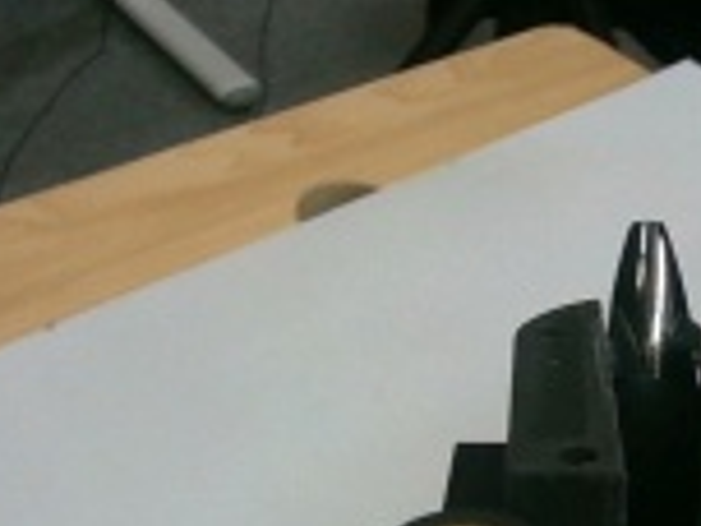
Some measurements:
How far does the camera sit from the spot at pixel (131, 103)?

64.9 in.

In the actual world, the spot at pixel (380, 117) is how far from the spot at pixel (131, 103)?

45.6 in.

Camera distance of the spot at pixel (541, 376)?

3.6 in.

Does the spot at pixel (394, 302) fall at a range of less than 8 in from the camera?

No.

